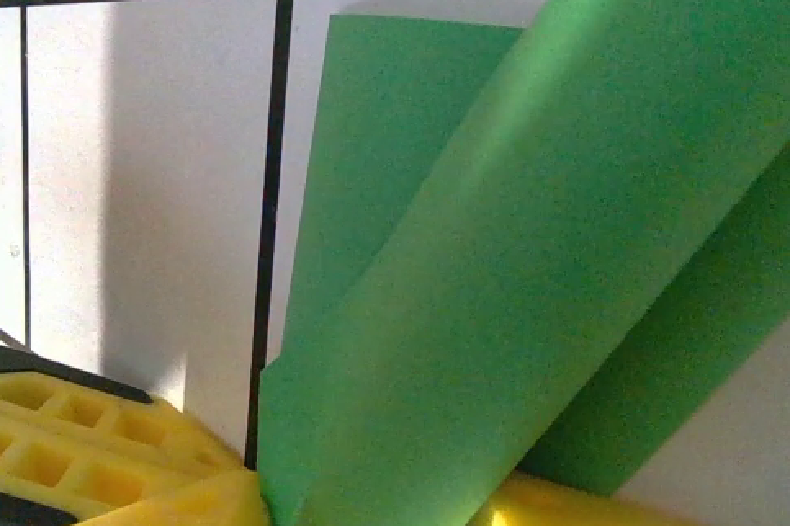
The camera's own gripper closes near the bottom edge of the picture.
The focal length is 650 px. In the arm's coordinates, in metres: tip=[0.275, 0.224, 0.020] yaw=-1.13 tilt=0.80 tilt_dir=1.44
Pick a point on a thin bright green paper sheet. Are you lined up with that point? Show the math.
Thin bright green paper sheet: at (695, 35)
Spot straight below the gripper: (358, 501)
Gap right in the picture: about 0.047 m
Gap up in the picture: about 0.054 m
Picture right, in the arm's axes = (cos(yaw), sin(yaw)) = (cos(-1.13), sin(-1.13)) = (0.427, -0.904)
Picture up, in the arm's axes = (-sin(yaw), cos(yaw)) = (0.904, 0.427)
Move = gap right * picture right + gap up * picture up = 0.047 * (0.427, -0.904) + 0.054 * (0.904, 0.427) = (0.069, -0.019) m
New position = tip + move = (0.275, 0.224) + (0.069, -0.019) = (0.344, 0.205) m
Length of the move = sqrt(0.069^2 + (-0.019)^2) = 0.072 m
Lined up (within 0.02 m)? 0.072 >= 0.02, so no
